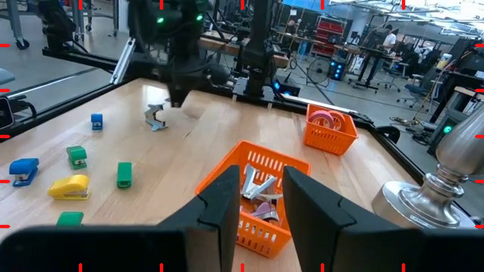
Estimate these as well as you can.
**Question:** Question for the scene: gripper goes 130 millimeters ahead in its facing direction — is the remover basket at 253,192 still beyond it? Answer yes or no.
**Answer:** Yes.

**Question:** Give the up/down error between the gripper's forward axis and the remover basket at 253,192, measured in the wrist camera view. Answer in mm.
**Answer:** down: 139

